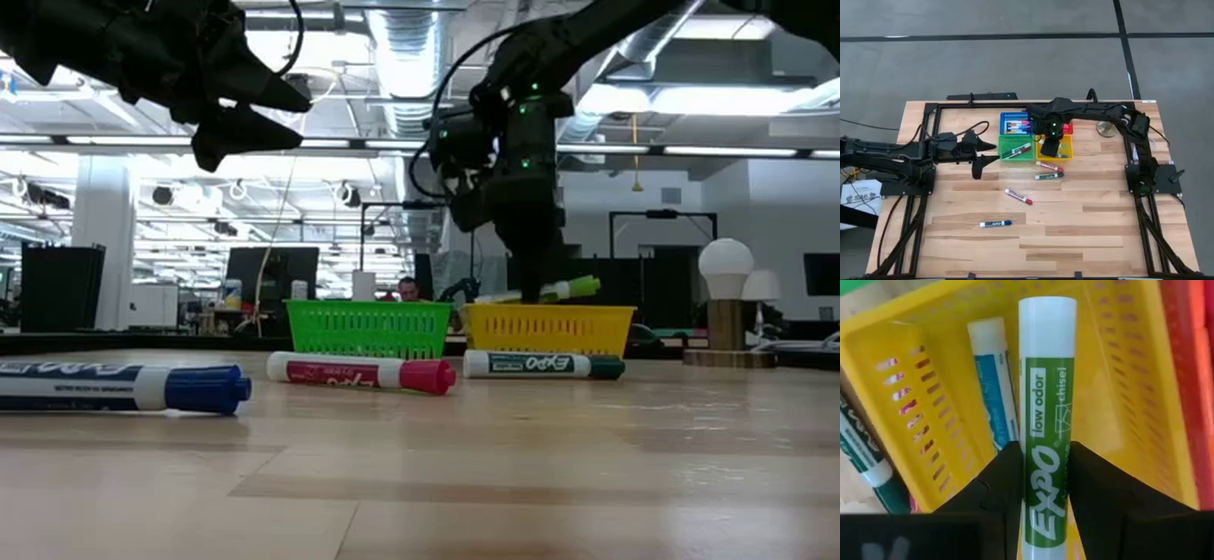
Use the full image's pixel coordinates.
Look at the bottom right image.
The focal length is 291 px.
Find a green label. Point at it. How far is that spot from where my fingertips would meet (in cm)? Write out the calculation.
Where the fingertips would meet: pixel (1043, 450), depth ≈ 10.9 cm
Green label: pixel (1047, 392), depth ≈ 8.6 cm
Ahead = object depth - fingertip depth = 8.6 - 10.9 = -2.3 cm
Right of the fingertips ≈ -0.1 cm
Down from the fingertips ≈ -2.1 cm
Total distance = sqrt(ahead^2 + right^2 + down^2) = sqrt((-2.3)^2 + (-0.1)^2 + (-2.1)^2) = 3.1 cm
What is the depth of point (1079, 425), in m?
0.17
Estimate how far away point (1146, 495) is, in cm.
6.5
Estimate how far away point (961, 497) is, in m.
0.07
